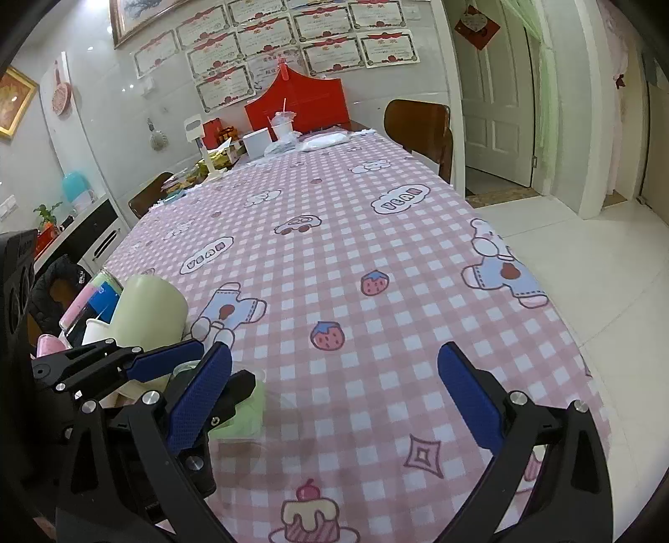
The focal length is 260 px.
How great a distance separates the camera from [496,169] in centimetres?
178.4

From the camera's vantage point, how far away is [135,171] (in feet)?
3.58

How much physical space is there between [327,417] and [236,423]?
0.06m

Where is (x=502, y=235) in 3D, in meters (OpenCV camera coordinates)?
(1.012, -0.229, 1.302)

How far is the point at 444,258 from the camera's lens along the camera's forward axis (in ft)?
0.77

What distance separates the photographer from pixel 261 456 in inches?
5.34

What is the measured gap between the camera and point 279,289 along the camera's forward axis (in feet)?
0.85

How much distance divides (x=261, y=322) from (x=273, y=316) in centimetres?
1.2

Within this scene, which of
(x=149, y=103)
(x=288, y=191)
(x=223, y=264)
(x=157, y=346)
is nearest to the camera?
(x=157, y=346)

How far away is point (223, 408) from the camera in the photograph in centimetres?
10.4

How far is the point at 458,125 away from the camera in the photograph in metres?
1.16

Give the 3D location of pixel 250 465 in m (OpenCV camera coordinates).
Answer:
(-0.056, 0.128, 0.131)

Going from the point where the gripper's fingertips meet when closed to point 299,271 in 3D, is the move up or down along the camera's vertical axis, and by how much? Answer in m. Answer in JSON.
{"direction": "up", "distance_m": 0.038}

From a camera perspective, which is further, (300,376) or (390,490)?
(300,376)

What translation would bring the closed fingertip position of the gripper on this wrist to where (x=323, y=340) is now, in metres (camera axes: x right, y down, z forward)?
(-0.010, 0.017, 0.071)

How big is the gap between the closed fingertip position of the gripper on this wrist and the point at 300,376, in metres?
0.07

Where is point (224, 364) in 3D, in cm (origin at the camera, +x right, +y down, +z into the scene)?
(-4.8, 4.0, 10.1)

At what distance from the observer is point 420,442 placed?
0.12 m

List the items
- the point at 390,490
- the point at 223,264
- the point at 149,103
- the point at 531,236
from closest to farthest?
the point at 390,490, the point at 223,264, the point at 149,103, the point at 531,236

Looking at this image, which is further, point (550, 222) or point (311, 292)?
point (550, 222)

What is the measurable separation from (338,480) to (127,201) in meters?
1.79

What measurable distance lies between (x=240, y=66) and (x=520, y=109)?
74.77 inches

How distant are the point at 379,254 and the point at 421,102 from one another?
2.193 ft

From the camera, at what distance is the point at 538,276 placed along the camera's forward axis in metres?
1.02

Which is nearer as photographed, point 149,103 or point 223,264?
point 223,264

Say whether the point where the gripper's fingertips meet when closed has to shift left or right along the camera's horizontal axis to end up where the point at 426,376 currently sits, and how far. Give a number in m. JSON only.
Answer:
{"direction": "right", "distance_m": 0.061}

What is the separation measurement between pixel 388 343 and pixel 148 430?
16.4 cm
